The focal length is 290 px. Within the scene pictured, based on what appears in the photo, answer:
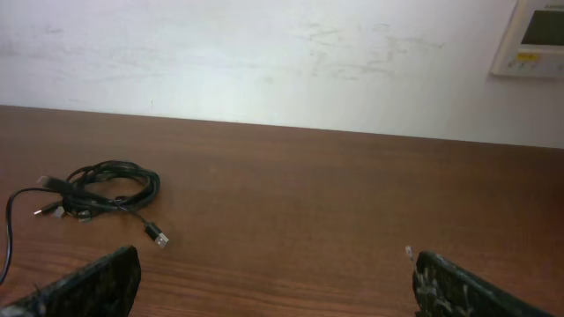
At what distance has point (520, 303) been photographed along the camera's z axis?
0.062 m

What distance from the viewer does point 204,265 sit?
11.76 inches

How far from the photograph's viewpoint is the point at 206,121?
0.644 meters

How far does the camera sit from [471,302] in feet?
0.222

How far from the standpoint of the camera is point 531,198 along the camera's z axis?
43.1cm

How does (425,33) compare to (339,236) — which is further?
(425,33)

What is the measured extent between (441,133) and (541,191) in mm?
204

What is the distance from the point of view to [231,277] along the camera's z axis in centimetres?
28.7

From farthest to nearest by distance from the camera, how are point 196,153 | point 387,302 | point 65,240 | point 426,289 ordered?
point 196,153 → point 65,240 → point 387,302 → point 426,289

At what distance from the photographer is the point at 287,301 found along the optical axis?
10.53 inches

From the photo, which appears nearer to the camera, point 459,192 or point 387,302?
point 387,302

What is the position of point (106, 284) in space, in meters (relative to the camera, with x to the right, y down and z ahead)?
(-0.047, 0.034, 0.076)

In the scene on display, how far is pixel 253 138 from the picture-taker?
576 mm

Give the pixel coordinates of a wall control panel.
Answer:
(530,37)

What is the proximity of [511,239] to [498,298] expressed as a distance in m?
0.381

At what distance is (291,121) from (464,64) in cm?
35.3

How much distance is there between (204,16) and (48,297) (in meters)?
0.580

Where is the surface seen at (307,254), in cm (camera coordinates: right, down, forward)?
(3.2, 10.8, 31.9)
